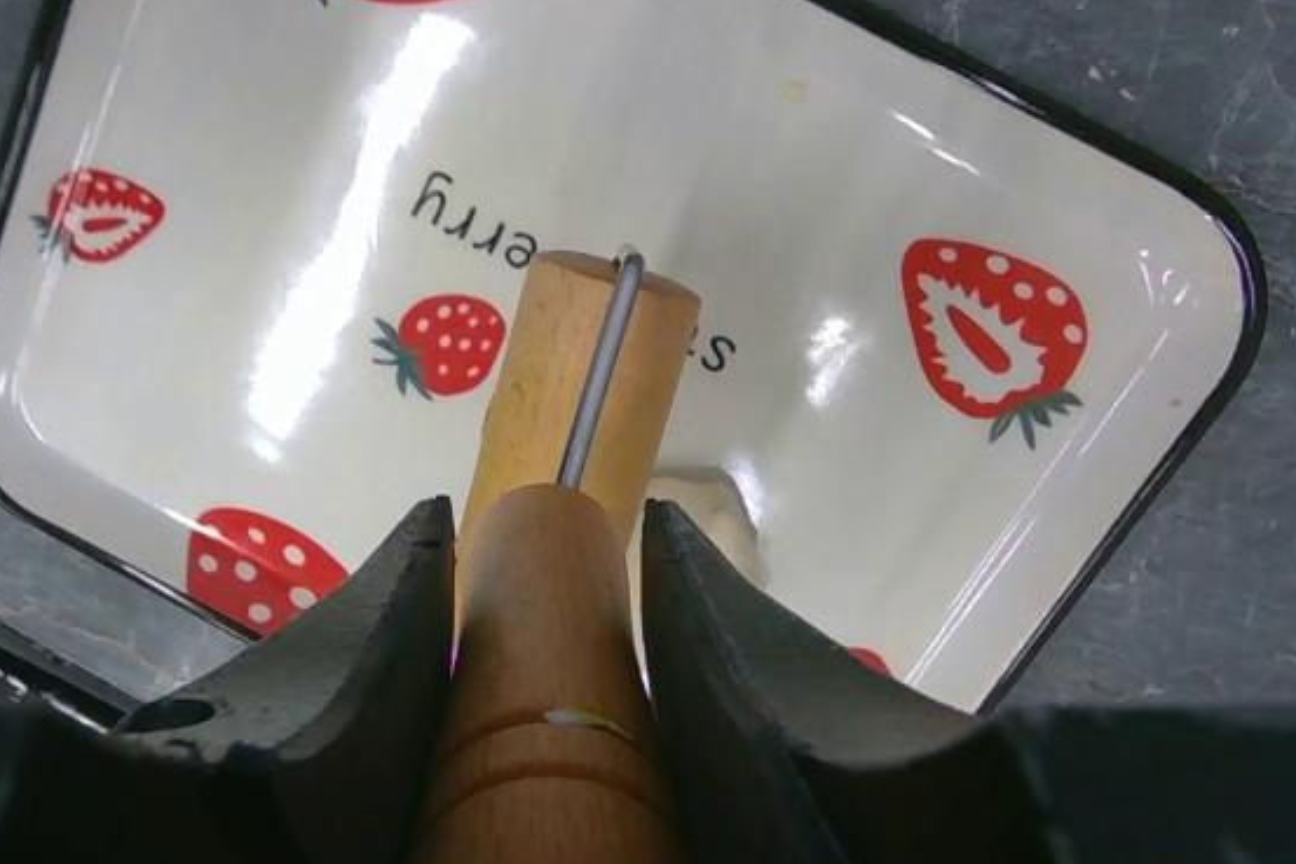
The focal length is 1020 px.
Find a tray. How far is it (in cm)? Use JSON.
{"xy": [418, 62], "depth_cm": 30.1}
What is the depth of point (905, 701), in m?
0.076
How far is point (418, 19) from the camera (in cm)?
29.8
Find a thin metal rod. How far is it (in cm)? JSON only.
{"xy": [577, 432], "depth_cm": 21.5}
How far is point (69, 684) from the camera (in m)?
0.388
